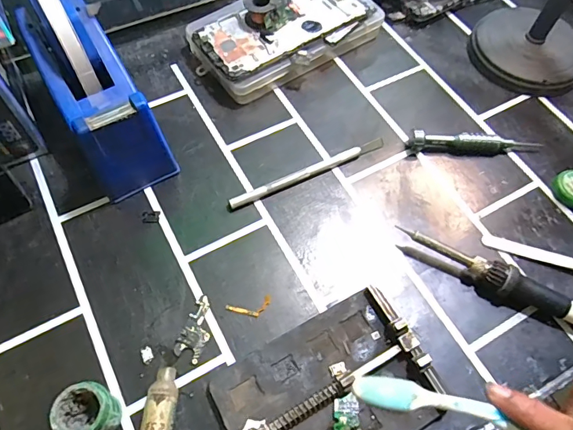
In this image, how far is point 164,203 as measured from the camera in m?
0.346

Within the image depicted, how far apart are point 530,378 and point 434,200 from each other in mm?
139

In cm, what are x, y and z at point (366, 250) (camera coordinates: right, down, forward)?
(5.9, 2.6, 33.3)

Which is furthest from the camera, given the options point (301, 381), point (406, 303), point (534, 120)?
point (534, 120)

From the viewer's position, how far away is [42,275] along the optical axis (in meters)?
0.314

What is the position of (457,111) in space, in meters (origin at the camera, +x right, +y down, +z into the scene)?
(0.155, -0.094, 0.404)

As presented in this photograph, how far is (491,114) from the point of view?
0.399m

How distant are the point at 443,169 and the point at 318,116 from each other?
0.115 m

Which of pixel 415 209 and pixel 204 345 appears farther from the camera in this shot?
pixel 415 209

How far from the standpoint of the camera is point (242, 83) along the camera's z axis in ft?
1.233

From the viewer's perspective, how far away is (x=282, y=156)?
1.226ft

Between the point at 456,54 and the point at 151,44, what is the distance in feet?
0.973

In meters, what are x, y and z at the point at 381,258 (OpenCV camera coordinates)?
(0.070, 0.032, 0.329)

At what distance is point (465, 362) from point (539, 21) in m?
0.315

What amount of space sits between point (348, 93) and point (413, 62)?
7.7 centimetres

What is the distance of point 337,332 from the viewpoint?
0.969ft

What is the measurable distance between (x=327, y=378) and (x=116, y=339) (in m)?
0.140

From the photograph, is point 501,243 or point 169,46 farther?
point 169,46

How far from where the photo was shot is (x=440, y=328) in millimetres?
307

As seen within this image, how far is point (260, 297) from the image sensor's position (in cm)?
31.2

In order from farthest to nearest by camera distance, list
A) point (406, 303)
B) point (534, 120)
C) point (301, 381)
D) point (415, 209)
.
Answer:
point (534, 120) → point (415, 209) → point (406, 303) → point (301, 381)

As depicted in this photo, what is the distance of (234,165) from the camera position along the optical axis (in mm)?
366

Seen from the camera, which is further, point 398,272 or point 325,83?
point 325,83
